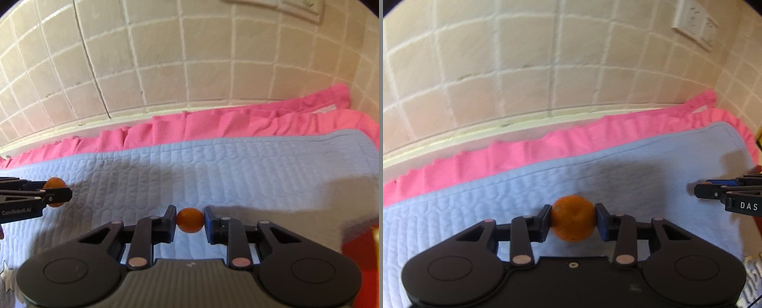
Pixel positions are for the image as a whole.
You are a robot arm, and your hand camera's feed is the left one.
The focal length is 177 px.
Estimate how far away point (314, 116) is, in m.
0.257
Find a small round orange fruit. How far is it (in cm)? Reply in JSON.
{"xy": [190, 220], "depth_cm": 12.6}
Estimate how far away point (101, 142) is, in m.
0.268
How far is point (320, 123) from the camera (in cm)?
25.7
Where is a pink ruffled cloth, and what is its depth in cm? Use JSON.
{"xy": [213, 125], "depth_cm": 27.1}
